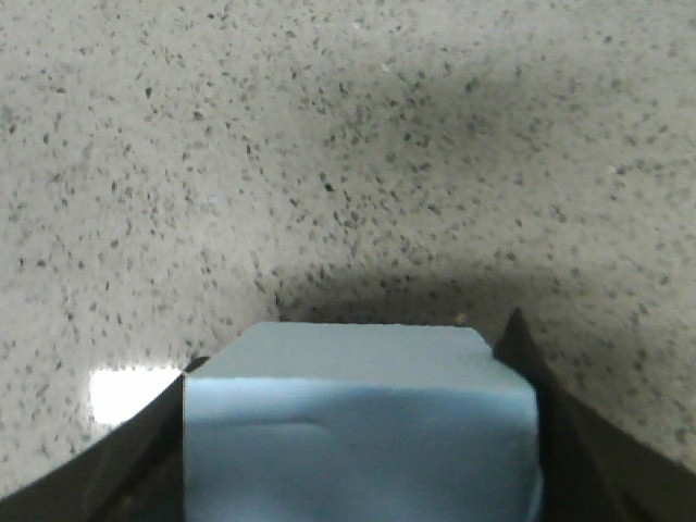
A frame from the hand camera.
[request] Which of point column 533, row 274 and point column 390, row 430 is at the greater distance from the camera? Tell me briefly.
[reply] I'd go with point column 533, row 274.
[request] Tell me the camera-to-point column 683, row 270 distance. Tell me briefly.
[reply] That's 15.9 cm.
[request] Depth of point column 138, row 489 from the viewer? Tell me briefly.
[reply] The depth is 7.3 cm.
